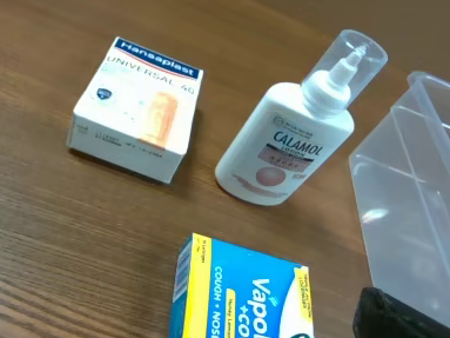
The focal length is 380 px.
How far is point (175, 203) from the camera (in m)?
0.280
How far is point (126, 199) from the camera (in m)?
0.267
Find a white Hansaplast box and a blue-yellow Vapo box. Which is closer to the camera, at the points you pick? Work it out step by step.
White Hansaplast box: pixel (134, 107), depth ≈ 26.8 cm
Blue-yellow Vapo box: pixel (241, 312), depth ≈ 20.8 cm
Depths: 20.8 < 26.8
Answer: blue-yellow Vapo box
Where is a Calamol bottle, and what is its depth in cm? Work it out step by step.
Position in the image: (296, 128)
Edges: (229, 192), (378, 43)
Apparent size = √((378 - 229)² + (192 - 43)²) = 211 px
Actual size ≈ 14.2 cm
Depth = focal length · actual size / apparent size = 380 · 14.2 / 211 = 25.6 cm
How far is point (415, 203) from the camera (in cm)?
27.3
